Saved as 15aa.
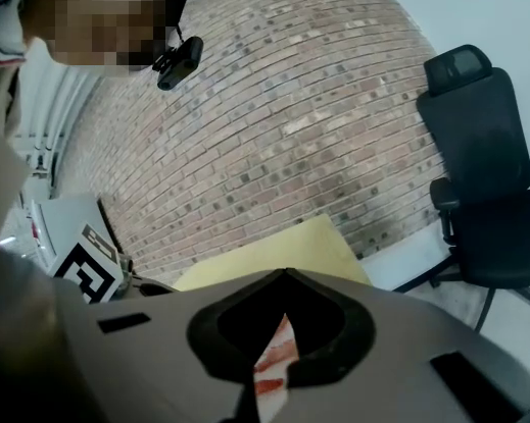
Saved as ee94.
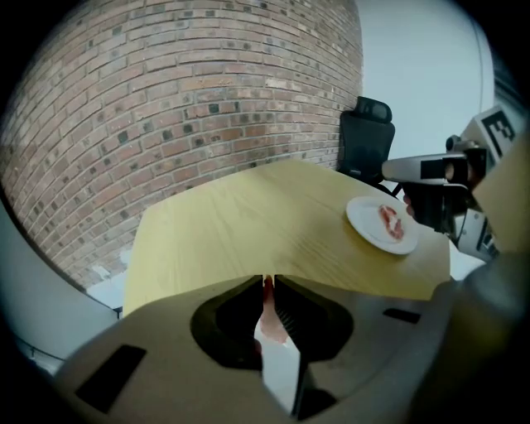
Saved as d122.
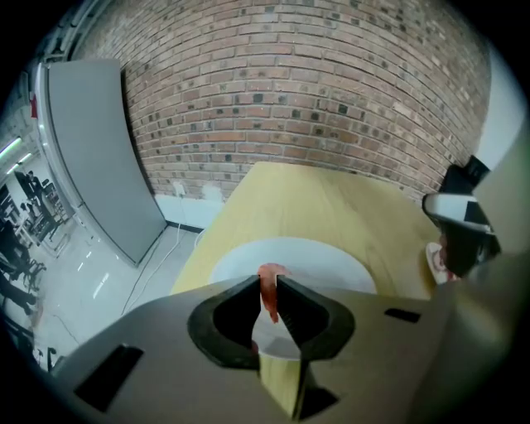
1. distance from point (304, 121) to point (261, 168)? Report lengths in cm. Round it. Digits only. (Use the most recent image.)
33
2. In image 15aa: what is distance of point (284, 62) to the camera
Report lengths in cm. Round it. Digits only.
51
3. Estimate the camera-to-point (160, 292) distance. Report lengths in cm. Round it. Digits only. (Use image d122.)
64
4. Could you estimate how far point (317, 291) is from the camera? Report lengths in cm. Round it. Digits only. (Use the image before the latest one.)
7
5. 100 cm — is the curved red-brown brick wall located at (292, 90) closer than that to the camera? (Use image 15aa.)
yes
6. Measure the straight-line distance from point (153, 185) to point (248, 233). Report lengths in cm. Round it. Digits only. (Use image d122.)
119
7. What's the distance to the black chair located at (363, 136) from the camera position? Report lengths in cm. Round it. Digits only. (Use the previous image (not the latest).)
75
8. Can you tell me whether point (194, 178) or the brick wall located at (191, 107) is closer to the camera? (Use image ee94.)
brick wall located at (191, 107)
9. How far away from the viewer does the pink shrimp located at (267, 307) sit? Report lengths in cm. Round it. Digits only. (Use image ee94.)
10
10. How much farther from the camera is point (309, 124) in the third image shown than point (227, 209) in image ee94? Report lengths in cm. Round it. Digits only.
22
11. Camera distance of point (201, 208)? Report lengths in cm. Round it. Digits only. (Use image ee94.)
27
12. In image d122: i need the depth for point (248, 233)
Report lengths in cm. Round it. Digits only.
18
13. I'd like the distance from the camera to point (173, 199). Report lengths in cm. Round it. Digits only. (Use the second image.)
32
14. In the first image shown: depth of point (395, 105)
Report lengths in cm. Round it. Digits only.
45
